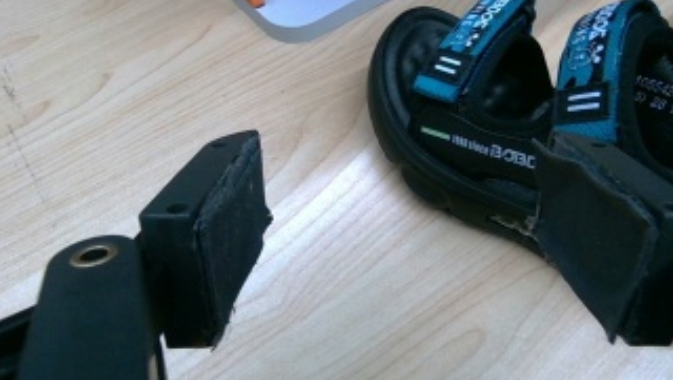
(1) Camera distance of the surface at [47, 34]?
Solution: about 0.283 meters
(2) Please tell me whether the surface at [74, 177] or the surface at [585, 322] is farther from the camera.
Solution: the surface at [74, 177]
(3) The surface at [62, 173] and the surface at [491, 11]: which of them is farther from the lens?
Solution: the surface at [62, 173]
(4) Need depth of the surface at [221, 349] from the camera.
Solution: about 0.182 meters
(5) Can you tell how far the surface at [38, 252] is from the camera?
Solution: about 0.209 meters
